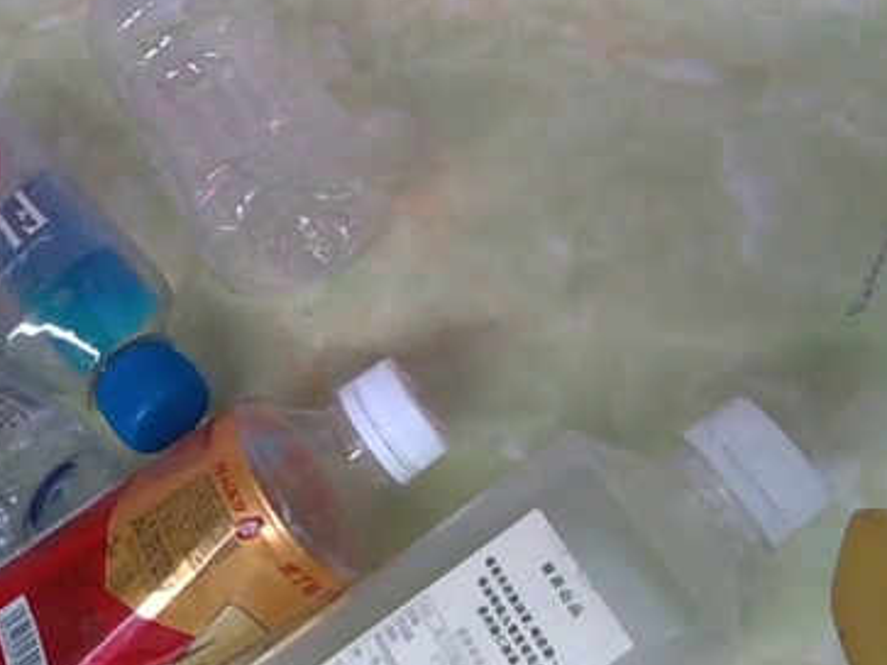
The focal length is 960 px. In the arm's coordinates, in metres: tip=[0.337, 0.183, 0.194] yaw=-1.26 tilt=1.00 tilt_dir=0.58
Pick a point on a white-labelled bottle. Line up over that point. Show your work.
White-labelled bottle: at (455, 661)
Going straight down, the gripper lands at: (591, 648)
Gap right in the image: about -0.029 m
Gap up in the image: about -0.001 m
Image right, in the arm's axes = (cos(yaw), sin(yaw)) = (cos(-1.26), sin(-1.26)) = (0.306, -0.952)
Image up, in the arm's axes = (-sin(yaw), cos(yaw)) = (0.952, 0.306)
Move = gap right * image right + gap up * image up = -0.029 * (0.306, -0.952) + (-0.001) * (0.952, 0.306) = (-0.010, 0.027) m
New position = tip + move = (0.337, 0.183) + (-0.010, 0.027) = (0.327, 0.210) m
Length of the move = sqrt((-0.010)^2 + 0.027^2) = 0.029 m
Lined up already (within 0.02 m)? 0.029 >= 0.02, so no
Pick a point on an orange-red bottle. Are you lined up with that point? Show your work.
Orange-red bottle: at (162, 575)
Going straight down, the gripper lands at: (591, 648)
Gap right in the image: about -0.102 m
Gap up in the image: about 0.020 m
Image right, in the arm's axes = (cos(yaw), sin(yaw)) = (cos(-1.26), sin(-1.26)) = (0.306, -0.952)
Image up, in the arm's axes = (-sin(yaw), cos(yaw)) = (0.952, 0.306)
Move = gap right * image right + gap up * image up = -0.102 * (0.306, -0.952) + 0.020 * (0.952, 0.306) = (-0.012, 0.103) m
New position = tip + move = (0.337, 0.183) + (-0.012, 0.103) = (0.325, 0.286) m
Length of the move = sqrt((-0.012)^2 + 0.103^2) = 0.104 m
Lined up (within 0.02 m)? 0.104 >= 0.02, so no
